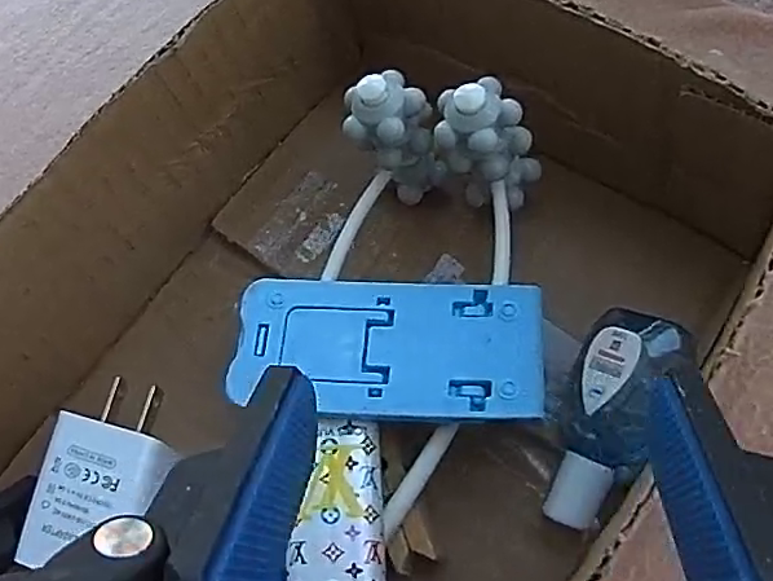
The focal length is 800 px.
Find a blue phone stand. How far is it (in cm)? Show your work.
Pixel: (393, 350)
Opposite edges: (235, 348), (543, 356)
Apparent size = √((543 - 235)² + (356 - 348)²) = 308 px
Physical size ≈ 7.6 cm
Depth = focal length × physical size / apparent size = 800 × 7.6 / 308 = 19.7 cm
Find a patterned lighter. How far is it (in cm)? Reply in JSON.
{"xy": [335, 524], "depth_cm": 16.9}
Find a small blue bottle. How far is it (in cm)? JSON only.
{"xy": [613, 395], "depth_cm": 18.5}
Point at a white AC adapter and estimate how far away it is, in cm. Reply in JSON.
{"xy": [96, 479], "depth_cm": 18.3}
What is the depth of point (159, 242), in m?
0.239
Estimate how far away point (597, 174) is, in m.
0.243
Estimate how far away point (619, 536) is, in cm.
13.4
